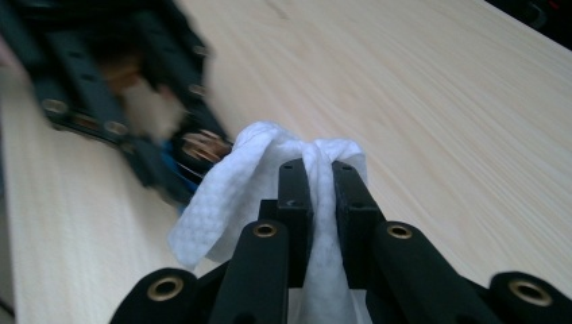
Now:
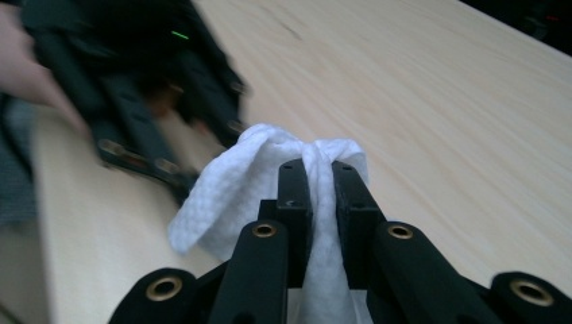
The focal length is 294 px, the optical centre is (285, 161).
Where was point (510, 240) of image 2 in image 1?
[476, 227]
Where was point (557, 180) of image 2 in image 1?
[530, 169]
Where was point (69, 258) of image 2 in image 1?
[31, 234]
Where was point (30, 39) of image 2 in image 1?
out of view
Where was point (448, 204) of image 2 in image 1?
[420, 190]
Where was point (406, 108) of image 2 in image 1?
[388, 93]
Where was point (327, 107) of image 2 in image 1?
[307, 89]
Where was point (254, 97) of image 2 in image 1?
[233, 77]
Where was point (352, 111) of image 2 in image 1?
[333, 94]
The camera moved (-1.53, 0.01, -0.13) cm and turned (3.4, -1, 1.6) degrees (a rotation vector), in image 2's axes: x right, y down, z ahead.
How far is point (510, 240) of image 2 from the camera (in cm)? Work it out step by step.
In image 1: (476, 227)
Lens distortion: small
Without the rotation = (476, 227) rotated by (-3.4, 1, -1.6) degrees = (488, 241)
Disparity in x = 488 - 510 = -22 px
Pixels from centre = 488 - 285 = 203 px
Depth = (focal length * move right - pixels from centre * move ahead) / disparity = (294 * (-1.53) - 203 * (-0.13)) / (-22) = (-449.82 - (-26.39)) / (-22) = -423.43 / (-22) = 19.2 cm
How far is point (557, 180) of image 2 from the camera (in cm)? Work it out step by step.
In image 1: (530, 169)
Lens distortion: small
Without the rotation = (530, 169) rotated by (-3.4, 1, -1.6) degrees = (540, 180)
Disparity in x = 540 - 557 = -17 px
Pixels from centre = 540 - 285 = 255 px
Depth = (focal length * move right - pixels from centre * move ahead) / disparity = (294 * (-1.53) - 255 * (-0.13)) / (-17) = (-449.82 - (-33.15)) / (-17) = -416.67 / (-17) = 24.5 cm
